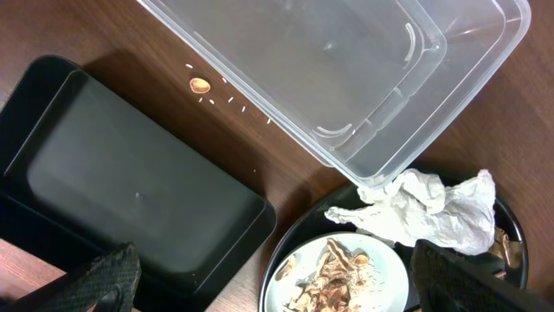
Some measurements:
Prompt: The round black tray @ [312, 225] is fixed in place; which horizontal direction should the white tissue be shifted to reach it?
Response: left

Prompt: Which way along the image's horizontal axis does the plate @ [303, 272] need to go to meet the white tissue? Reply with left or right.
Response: right

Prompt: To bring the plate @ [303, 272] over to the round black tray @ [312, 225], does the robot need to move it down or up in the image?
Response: up

